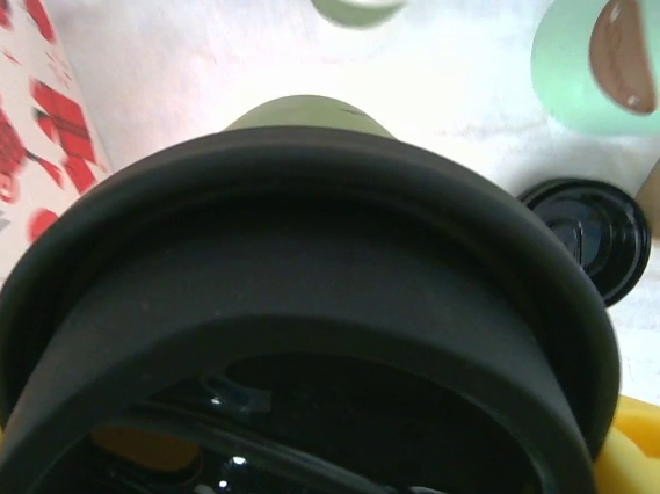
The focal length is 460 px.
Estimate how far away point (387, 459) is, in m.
0.07
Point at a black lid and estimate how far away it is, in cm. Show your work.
Pixel: (596, 220)
Opposite edges: (560, 179), (639, 276)
Apparent size = √((639 − 560)² + (276 − 179)²) = 125 px
True size ≈ 8.0 cm
Distance = focal length × true size / apparent size = 460 × 8.0 / 125 = 29.4 cm
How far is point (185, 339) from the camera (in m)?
0.05
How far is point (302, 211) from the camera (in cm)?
6.3
